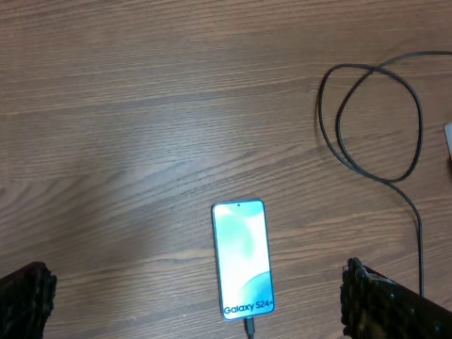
Operator: How far are the pincers' tips from the phone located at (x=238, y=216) (inches)?
Robot: That's about 13 inches.
